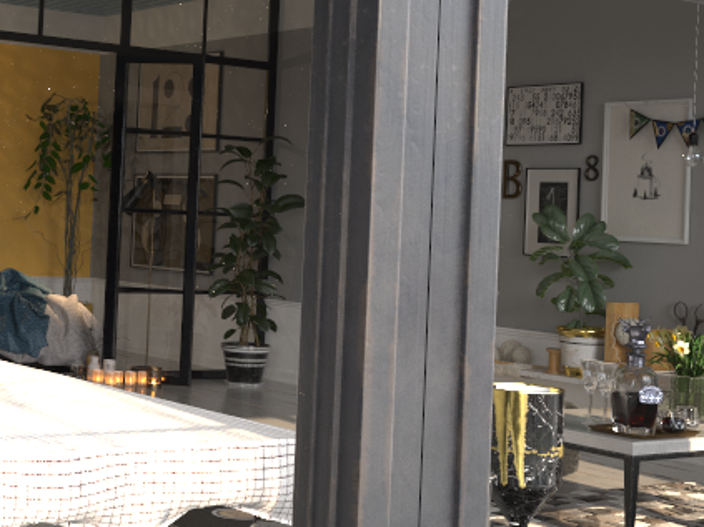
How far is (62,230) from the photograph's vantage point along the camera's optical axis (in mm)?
12977

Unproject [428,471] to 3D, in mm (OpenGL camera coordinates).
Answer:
(52, -144, -1052)

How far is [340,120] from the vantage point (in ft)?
3.35

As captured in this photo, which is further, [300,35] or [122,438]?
[300,35]

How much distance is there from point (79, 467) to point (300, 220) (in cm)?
842

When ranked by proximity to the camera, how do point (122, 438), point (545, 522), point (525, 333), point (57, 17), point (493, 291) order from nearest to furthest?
point (493, 291), point (122, 438), point (545, 522), point (525, 333), point (57, 17)

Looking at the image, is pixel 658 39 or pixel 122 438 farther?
pixel 658 39

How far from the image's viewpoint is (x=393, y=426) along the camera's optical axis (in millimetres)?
1030

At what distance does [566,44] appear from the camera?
8.92 meters

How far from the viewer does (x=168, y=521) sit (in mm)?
2629

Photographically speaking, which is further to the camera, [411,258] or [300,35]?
[300,35]

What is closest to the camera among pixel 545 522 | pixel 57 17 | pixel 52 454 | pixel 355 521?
pixel 355 521

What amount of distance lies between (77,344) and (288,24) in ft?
9.41

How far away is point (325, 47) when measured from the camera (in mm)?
1041

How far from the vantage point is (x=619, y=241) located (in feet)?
28.2

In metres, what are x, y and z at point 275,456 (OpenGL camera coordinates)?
(-0.14, -0.35, -2.73)

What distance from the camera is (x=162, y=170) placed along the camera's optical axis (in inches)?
402

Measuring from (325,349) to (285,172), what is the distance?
10.0 metres

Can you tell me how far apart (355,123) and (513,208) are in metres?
8.28

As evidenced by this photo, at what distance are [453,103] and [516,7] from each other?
8356mm

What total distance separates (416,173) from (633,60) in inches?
305

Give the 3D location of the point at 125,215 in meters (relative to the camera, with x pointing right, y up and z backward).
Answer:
(-1.59, 0.34, -10.26)

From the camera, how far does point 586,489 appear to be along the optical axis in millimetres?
7137
